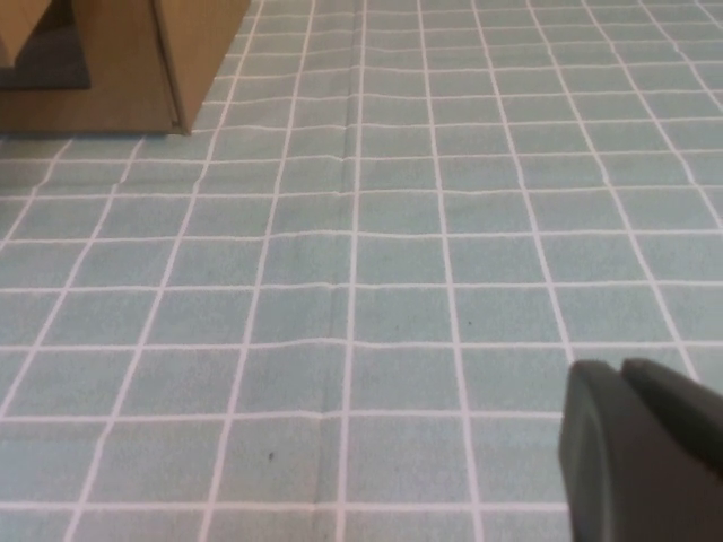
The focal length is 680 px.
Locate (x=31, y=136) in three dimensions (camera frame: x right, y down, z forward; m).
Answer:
(-0.215, -0.096, 0.462)

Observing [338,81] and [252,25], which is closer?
[338,81]

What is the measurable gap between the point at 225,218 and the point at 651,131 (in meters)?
0.27

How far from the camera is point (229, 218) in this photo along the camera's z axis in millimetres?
383

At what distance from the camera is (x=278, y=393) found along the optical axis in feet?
0.94

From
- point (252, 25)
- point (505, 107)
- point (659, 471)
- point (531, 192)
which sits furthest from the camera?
point (252, 25)

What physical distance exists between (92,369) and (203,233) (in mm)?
102

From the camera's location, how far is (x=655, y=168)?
0.40 meters

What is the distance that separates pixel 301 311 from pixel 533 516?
139 mm

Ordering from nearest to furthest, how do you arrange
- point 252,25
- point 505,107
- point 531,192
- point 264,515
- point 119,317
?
point 264,515 < point 119,317 < point 531,192 < point 505,107 < point 252,25

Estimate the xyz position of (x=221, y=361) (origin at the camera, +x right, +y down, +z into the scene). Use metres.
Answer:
(-0.058, 0.037, 0.301)

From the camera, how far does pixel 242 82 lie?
0.51 meters

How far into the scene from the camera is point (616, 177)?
0.40m

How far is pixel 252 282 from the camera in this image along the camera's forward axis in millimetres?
340

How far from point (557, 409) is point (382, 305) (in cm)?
9.3

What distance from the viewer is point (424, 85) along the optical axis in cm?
49.6

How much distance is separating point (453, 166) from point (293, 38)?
231 mm

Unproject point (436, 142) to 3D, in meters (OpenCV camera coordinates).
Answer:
(0.054, -0.087, 0.435)

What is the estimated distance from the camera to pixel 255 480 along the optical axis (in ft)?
0.84

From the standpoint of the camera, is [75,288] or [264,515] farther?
[75,288]

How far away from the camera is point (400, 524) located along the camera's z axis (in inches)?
9.45

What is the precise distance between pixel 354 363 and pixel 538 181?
0.17 m

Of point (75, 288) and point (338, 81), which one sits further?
point (338, 81)
